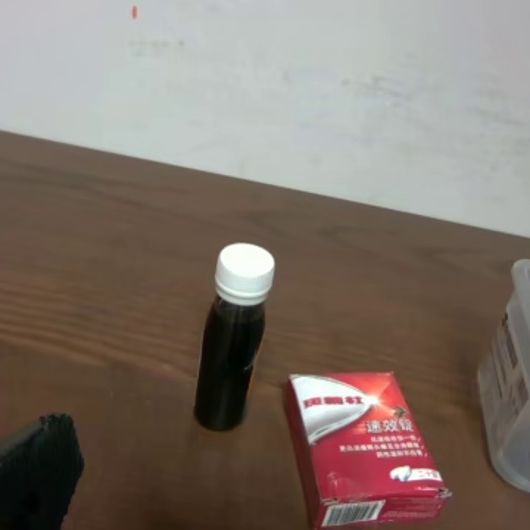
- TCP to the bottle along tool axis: 0.139 m
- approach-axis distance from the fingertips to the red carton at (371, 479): 0.100 m
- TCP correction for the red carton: right 0.040 m, then down 0.133 m
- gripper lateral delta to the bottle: left 0.031 m
